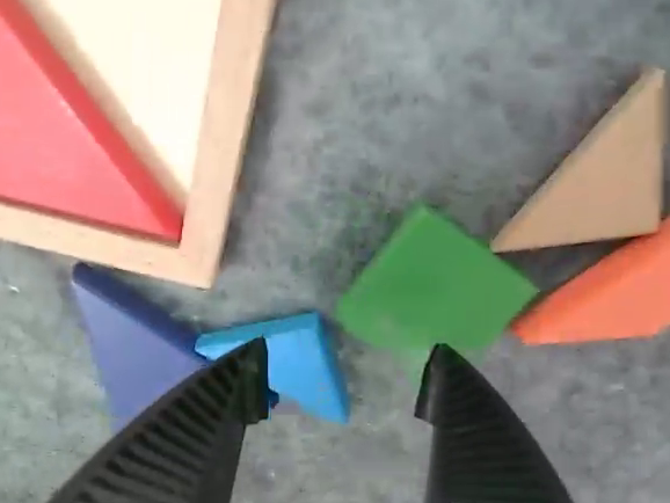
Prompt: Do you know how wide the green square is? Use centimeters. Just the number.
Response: 3.7

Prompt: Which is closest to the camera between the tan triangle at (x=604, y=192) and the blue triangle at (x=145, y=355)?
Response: tan triangle

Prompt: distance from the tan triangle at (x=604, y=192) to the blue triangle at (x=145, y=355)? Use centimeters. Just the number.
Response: 11.9

